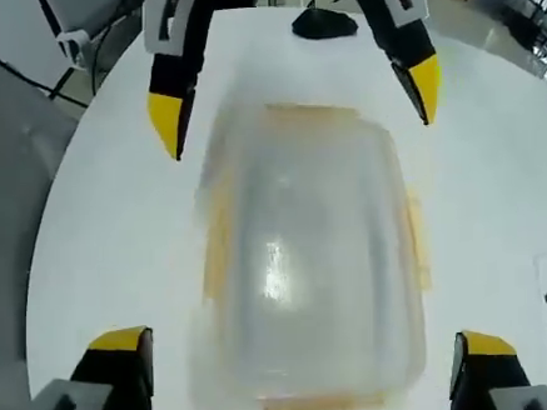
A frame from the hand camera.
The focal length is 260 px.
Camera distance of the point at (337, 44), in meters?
0.325 m
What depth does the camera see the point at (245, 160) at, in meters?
0.242 m
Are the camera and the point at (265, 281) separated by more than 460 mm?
no
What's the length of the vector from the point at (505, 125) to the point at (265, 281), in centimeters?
40.0 cm
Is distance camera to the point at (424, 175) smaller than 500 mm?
yes
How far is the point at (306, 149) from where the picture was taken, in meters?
0.246 m
